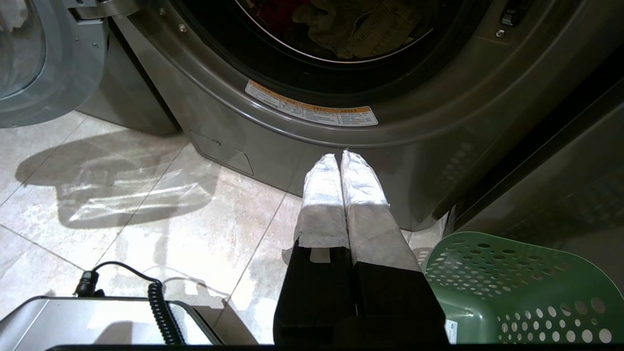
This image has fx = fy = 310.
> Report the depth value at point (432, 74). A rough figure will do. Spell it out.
Four hundred two millimetres.
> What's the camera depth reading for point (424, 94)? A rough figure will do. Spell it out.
Four hundred thirty-two millimetres.
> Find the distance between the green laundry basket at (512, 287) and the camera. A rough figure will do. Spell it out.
Six hundred three millimetres.
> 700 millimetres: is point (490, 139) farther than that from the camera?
No.
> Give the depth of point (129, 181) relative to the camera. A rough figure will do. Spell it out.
Eight hundred fifty-seven millimetres.
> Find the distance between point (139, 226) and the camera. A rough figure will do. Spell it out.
Seven hundred ninety-eight millimetres.
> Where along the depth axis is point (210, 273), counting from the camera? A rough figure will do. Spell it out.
Seven hundred forty-six millimetres.
